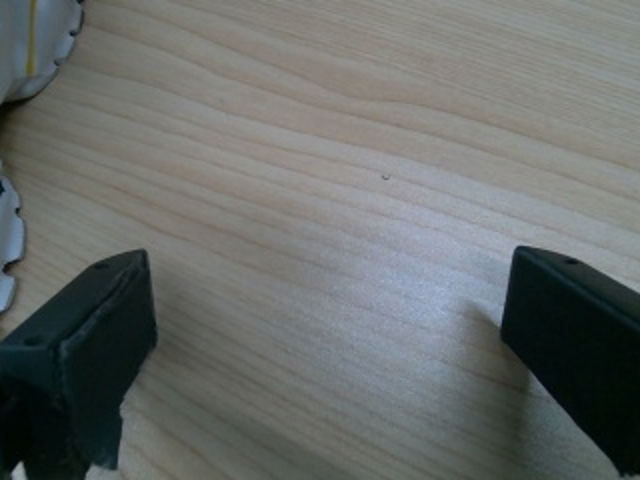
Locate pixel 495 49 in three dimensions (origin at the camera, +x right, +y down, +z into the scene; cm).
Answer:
(5.9, -6.5, 15.1)

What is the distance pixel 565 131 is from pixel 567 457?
0.301 feet

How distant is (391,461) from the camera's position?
0.298 feet

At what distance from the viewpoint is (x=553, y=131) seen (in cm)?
13.5

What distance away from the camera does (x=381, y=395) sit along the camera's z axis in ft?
0.318

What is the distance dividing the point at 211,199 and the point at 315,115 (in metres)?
0.042

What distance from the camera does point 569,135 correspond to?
0.135 meters

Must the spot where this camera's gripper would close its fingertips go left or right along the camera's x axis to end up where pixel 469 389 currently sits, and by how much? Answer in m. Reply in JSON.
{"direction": "right", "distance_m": 0.031}

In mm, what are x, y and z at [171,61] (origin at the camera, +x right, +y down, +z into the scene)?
(-50, -60, 143)

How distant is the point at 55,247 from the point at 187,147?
0.149 ft

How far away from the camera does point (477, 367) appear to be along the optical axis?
0.101 meters

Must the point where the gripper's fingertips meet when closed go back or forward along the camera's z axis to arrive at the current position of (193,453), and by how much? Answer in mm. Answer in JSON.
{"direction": "back", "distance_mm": 24}

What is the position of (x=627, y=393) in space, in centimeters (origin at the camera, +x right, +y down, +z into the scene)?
(4.4, 2.2, 6.5)

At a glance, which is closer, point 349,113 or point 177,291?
point 177,291

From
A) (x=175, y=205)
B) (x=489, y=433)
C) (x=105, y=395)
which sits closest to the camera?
(x=105, y=395)

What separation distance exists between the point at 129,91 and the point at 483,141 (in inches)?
4.39

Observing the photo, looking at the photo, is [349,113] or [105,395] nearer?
[105,395]

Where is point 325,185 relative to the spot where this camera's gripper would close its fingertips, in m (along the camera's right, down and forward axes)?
(0.000, -0.024, 0.010)

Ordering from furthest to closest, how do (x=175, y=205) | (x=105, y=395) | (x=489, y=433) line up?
(x=175, y=205)
(x=489, y=433)
(x=105, y=395)

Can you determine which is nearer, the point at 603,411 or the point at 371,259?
the point at 603,411

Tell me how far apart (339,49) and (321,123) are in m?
0.034

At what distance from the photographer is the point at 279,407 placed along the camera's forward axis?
0.094m

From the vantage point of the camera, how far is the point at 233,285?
0.351ft

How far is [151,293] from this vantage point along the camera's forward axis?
0.284 ft

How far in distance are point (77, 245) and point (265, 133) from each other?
0.201ft

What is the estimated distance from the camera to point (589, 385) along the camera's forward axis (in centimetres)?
7.2

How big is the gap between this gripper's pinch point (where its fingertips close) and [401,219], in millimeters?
25
